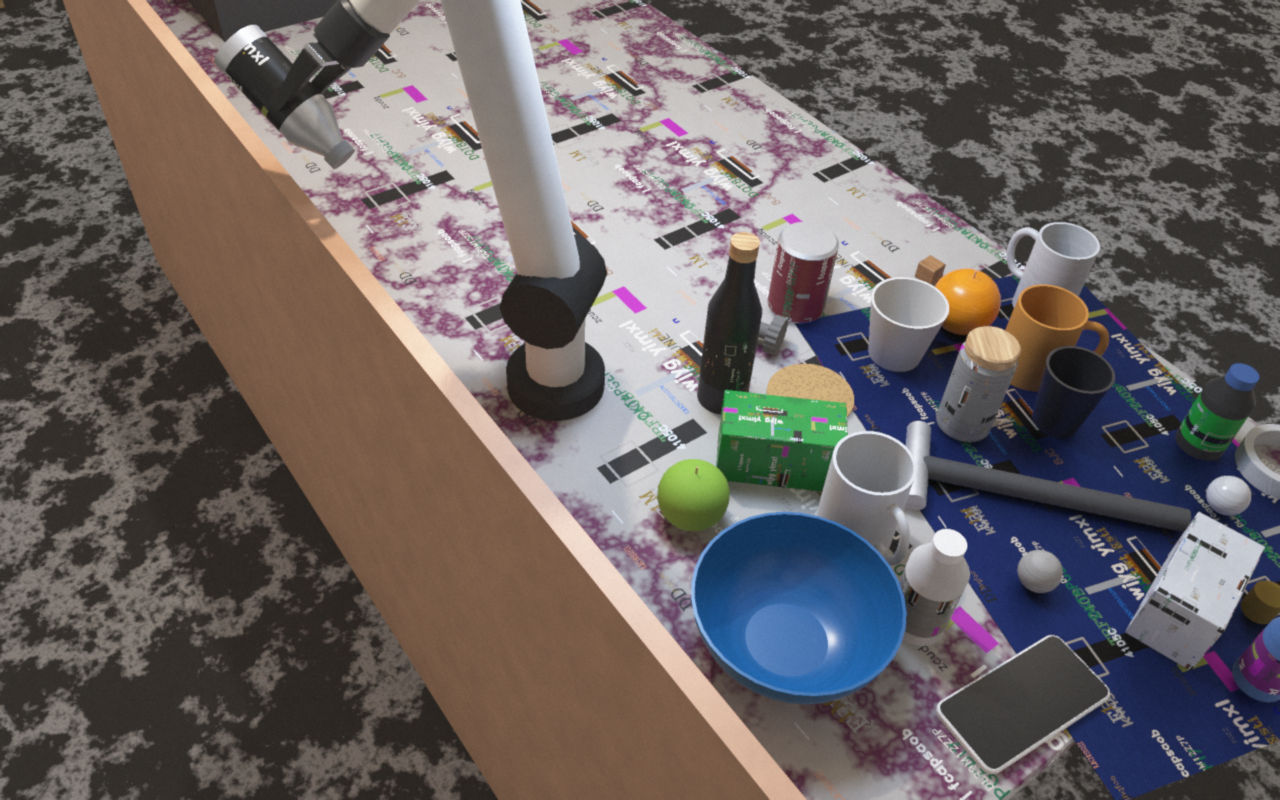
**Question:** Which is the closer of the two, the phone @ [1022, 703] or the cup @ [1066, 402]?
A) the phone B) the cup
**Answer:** A

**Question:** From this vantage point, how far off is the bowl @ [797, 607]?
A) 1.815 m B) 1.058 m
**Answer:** B

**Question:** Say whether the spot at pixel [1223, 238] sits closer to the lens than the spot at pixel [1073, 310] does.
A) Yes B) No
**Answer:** B

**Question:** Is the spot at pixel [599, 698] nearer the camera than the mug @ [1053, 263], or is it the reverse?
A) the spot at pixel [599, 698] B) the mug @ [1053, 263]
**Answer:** A

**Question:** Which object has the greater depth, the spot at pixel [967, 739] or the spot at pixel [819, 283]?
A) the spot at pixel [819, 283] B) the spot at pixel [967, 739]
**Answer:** A

